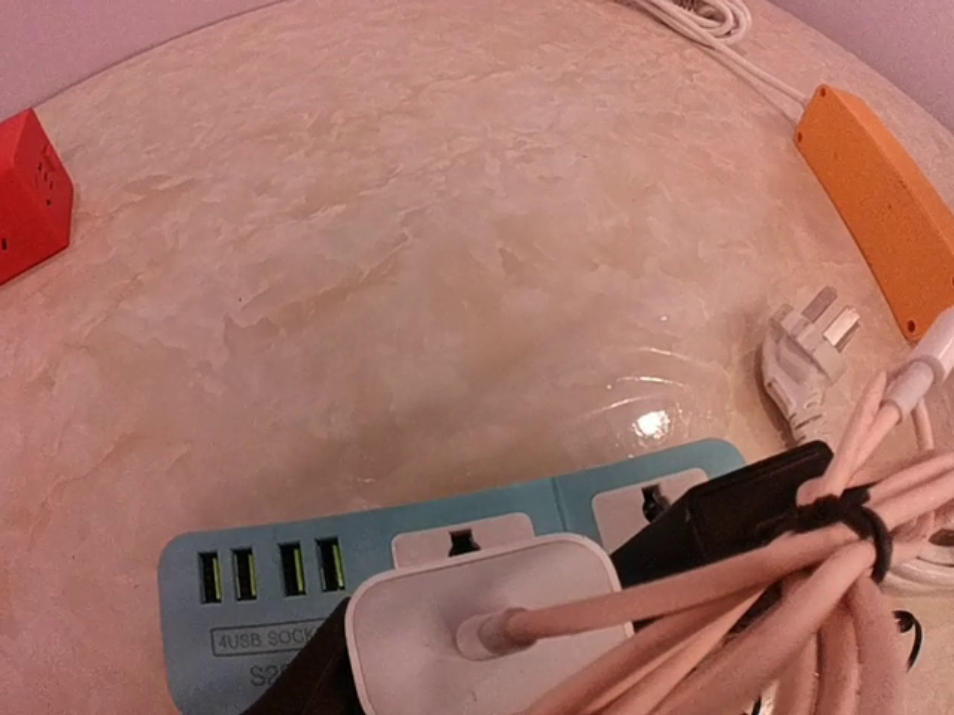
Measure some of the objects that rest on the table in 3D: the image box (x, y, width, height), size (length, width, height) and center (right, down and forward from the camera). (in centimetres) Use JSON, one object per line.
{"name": "white power plug", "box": [760, 286, 99, 158], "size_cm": [5.8, 3.6, 2.0], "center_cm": [12.4, 0.1, 17.5]}

